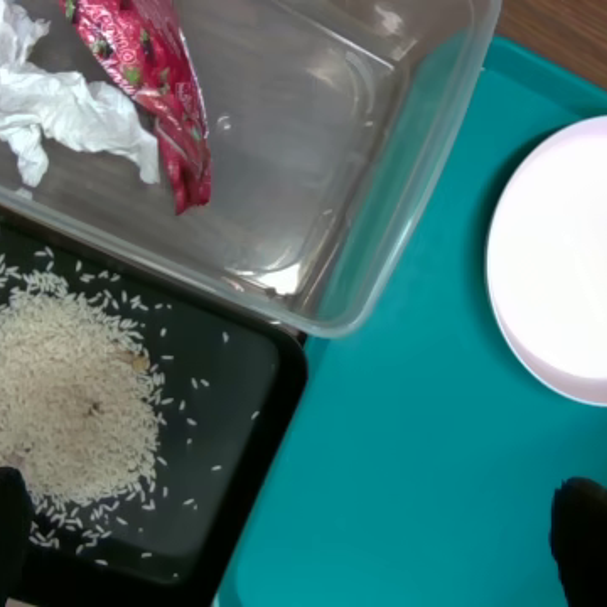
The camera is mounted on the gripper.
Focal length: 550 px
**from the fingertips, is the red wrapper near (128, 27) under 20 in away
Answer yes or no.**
Yes

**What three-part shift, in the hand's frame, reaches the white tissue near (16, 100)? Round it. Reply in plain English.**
That's 5 in left, 2 in up and 9 in forward.

